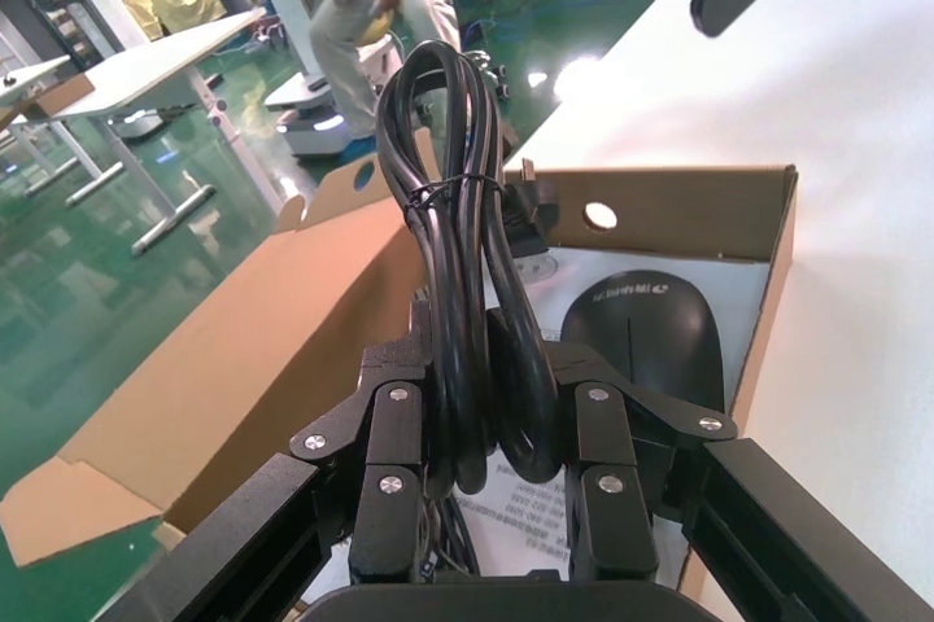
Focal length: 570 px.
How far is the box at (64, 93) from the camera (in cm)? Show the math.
True size ≈ 22.4 cm
Opposite edges: (25, 115), (88, 80)
Apparent size = √((88 − 25)² + (115 − 80)²) = 72 px
Depth = focal length × true size / apparent size = 570 × 22.4 / 72 = 177.3 cm
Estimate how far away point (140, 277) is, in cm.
234.3
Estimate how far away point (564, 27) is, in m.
2.713
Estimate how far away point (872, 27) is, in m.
0.357
